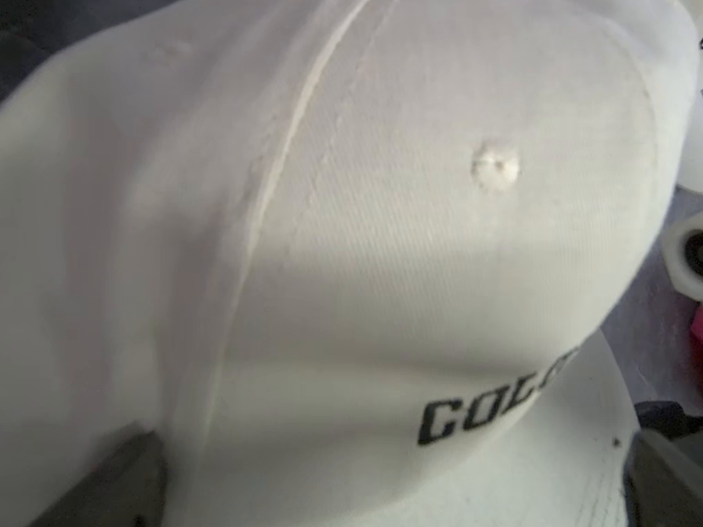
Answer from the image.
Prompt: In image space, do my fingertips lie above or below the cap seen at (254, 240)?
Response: below

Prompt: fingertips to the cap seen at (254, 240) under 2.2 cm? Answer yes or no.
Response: no

